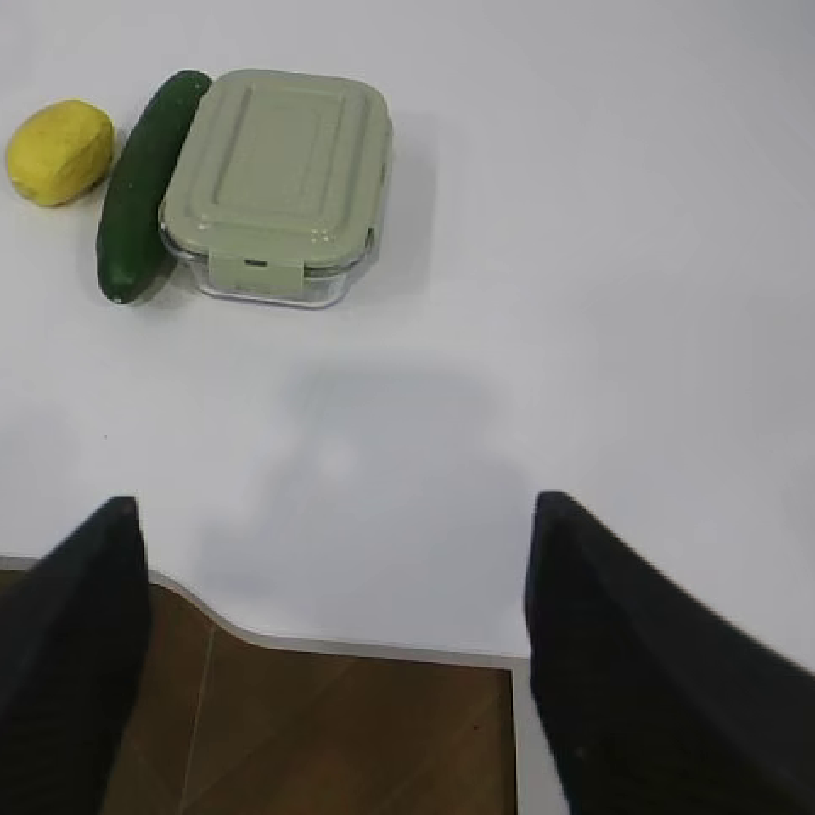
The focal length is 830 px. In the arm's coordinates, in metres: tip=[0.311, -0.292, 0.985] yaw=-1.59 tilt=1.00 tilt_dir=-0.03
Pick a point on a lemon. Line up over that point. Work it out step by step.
Lemon: at (60, 151)
Going straight down, the gripper lands at: (312, 775)
Gap right in the image ≈ -0.136 m
Gap up in the image ≈ 0.306 m
Image right, in the arm's axes = (cos(yaw), sin(yaw)) = (cos(-1.59), sin(-1.59)) = (-0.019, -1.000)
Image up, in the arm's axes = (-sin(yaw), cos(yaw)) = (1.000, -0.019)
Move = gap right × image right + gap up × image up = -0.136 × (-0.019, -1.000) + 0.306 × (1.000, -0.019) = (0.309, 0.130) m
Target = tip + move = (0.311, -0.292) + (0.309, 0.130) = (0.620, -0.162) m
Length of the move = √(0.309² + 0.130²) = 0.335 m
Lined up to begin with (within 0.02 m)? 0.335 ≥ 0.02, so no
